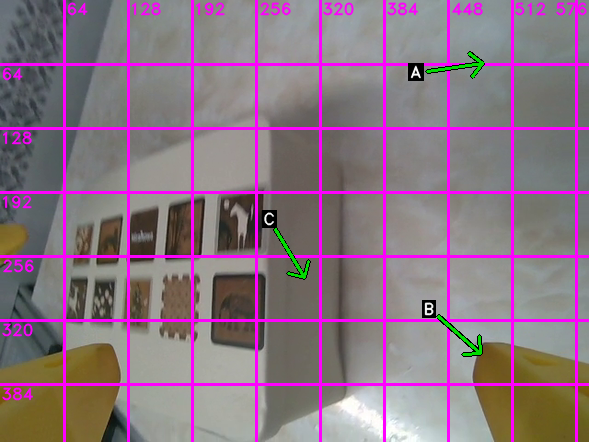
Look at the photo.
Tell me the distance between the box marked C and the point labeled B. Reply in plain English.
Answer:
Best guess: 12.7 cm.
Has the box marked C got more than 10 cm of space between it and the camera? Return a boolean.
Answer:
True
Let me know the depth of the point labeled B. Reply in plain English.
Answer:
The camera is 9.3 cm from the point labeled B.
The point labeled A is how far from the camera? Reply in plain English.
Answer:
The depth is 21.9 cm.
